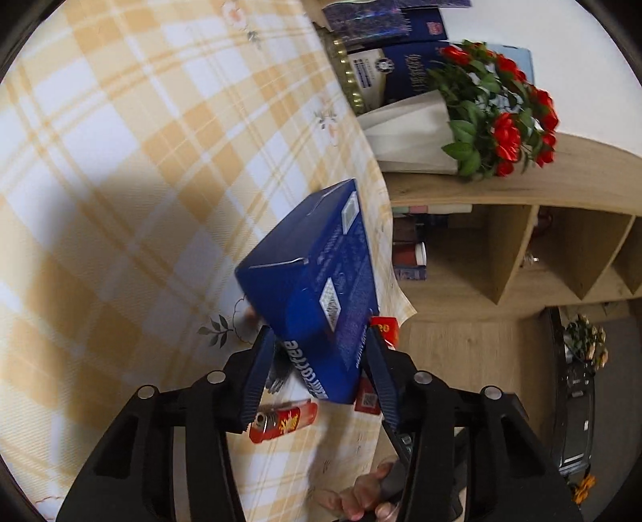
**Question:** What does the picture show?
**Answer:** A black gripper reaches towards a blue box on a table with a checked cloth, with a small red packaged item nearby and red flowers and wooden shelves in the background.

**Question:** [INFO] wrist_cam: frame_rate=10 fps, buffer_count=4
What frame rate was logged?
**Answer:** The logged frame rate was 10 fps.

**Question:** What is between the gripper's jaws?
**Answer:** a blue box

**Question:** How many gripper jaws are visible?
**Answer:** two

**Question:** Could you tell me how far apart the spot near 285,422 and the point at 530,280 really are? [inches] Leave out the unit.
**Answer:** 35.2

